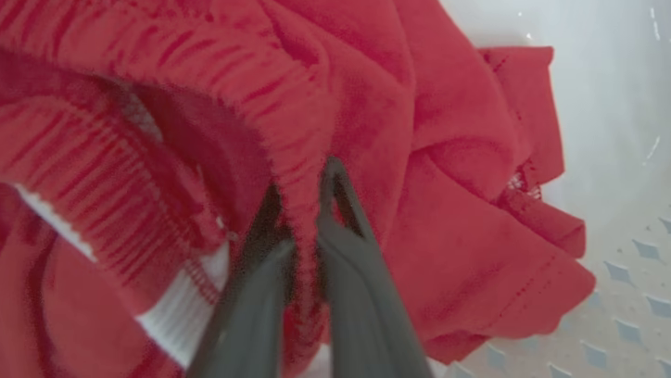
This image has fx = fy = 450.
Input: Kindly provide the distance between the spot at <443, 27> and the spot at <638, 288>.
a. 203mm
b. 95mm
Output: b
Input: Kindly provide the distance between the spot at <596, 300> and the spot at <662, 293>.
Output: 17mm
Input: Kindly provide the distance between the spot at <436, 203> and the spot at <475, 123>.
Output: 25mm
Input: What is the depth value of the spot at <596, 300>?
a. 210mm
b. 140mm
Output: b
